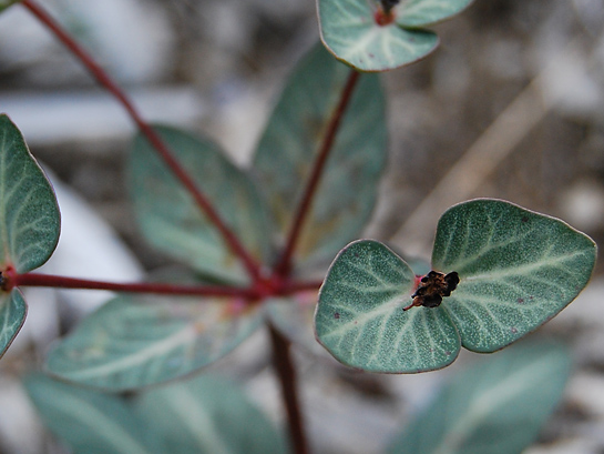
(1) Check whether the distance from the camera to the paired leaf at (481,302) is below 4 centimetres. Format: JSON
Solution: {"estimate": false}
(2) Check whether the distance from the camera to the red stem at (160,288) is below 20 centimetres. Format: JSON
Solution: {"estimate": true}
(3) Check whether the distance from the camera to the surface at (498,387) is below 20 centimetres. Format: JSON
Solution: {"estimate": true}
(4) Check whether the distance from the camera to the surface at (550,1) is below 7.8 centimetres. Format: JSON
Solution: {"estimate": false}
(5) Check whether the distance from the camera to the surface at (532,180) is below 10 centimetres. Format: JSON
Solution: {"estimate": false}
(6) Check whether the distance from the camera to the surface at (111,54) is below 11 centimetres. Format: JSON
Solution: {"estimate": false}
